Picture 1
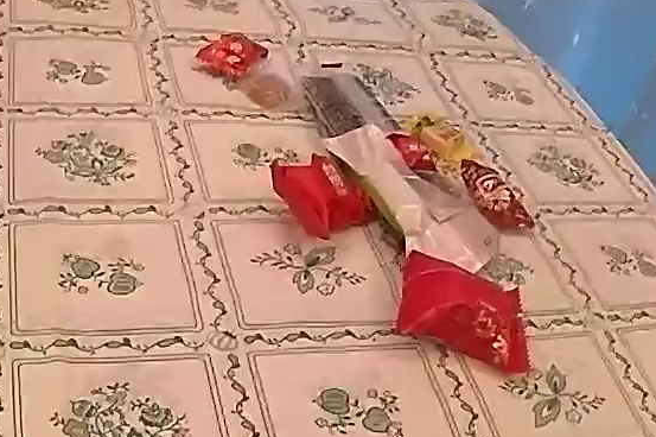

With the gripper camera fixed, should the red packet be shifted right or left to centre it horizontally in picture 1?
left
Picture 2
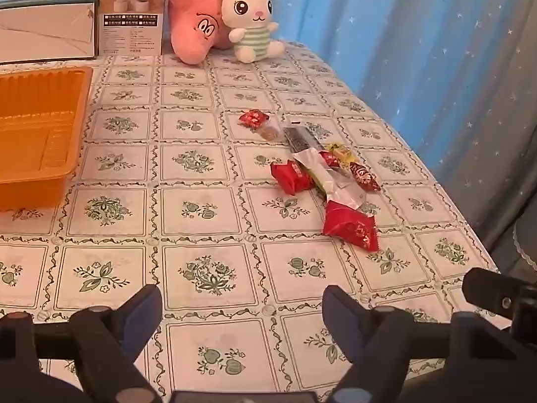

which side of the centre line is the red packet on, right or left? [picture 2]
right
